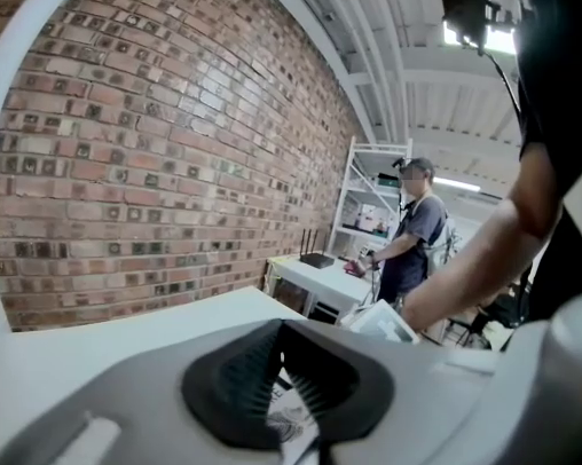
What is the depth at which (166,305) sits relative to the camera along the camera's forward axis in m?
0.63

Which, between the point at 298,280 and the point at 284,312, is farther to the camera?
the point at 298,280

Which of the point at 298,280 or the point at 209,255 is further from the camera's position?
the point at 298,280

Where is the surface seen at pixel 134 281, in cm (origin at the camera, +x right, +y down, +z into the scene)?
(-60.4, 19.2, 50.4)

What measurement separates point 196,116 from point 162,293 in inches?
30.45

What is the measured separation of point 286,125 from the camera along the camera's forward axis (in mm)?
1008

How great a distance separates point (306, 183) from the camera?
1352 mm

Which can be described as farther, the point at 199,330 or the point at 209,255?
the point at 209,255

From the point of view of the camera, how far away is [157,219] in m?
0.55

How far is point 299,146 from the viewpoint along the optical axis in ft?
3.82

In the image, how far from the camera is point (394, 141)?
3.06 m

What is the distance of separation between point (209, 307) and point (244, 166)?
0.68 meters

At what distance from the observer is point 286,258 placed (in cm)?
129.1

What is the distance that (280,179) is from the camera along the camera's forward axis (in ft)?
3.55

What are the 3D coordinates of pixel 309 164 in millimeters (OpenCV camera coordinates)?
(156, -542, 1330)

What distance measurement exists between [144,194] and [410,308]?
2.574ft

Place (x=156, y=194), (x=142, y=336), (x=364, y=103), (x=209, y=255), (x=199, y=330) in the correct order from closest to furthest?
1. (x=142, y=336)
2. (x=199, y=330)
3. (x=156, y=194)
4. (x=209, y=255)
5. (x=364, y=103)

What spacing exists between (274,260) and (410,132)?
3611 mm

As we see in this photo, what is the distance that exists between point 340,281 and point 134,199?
1138mm

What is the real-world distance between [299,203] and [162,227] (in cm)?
98.0

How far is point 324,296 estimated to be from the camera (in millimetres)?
967

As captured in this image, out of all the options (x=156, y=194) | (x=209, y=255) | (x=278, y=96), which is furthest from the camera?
(x=278, y=96)

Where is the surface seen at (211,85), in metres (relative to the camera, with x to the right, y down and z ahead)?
(-0.325, -0.641, 0.565)
